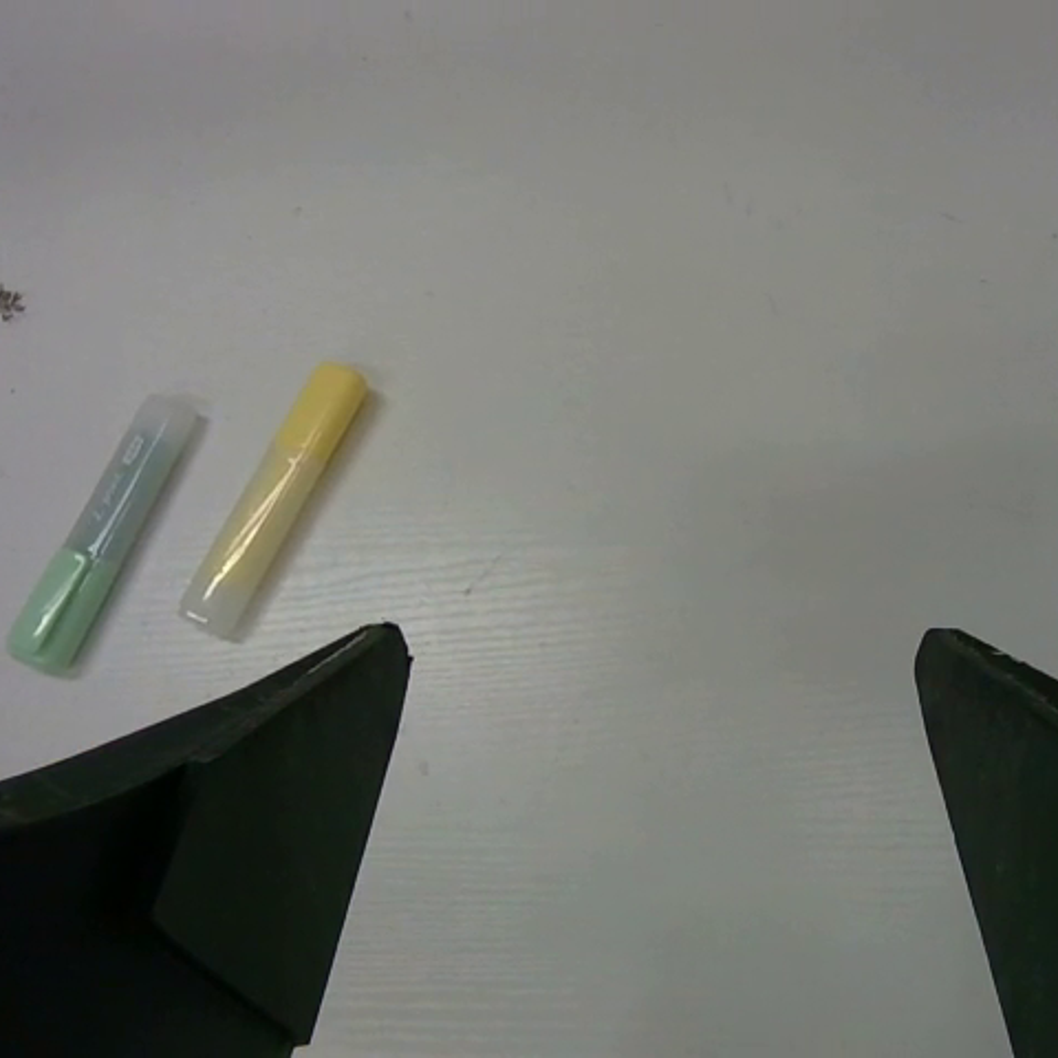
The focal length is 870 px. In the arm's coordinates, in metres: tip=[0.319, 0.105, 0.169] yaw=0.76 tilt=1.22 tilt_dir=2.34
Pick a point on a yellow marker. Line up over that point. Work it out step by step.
Yellow marker: at (276, 501)
Where the gripper would land: (686, 758)
Gap right in the image ≈ -0.159 m
Gap up in the image ≈ 0.097 m
Image right, in the arm's axes = (cos(yaw), sin(yaw)) = (cos(0.76), sin(0.76)) = (0.725, 0.689)
Image up, in the arm's axes = (-sin(yaw), cos(yaw)) = (-0.689, 0.725)
Move = gap right × image right + gap up × image up = -0.159 × (0.725, 0.689) + 0.097 × (-0.689, 0.725) = (-0.182, -0.039) m
Goal = tip + move = (0.319, 0.105) + (-0.182, -0.039) = (0.137, 0.066) m
Length of the move = √((-0.182)² + (-0.039)²) = 0.186 m
Lined up before moving (within 0.02 m)? 0.186 ≥ 0.02, so no
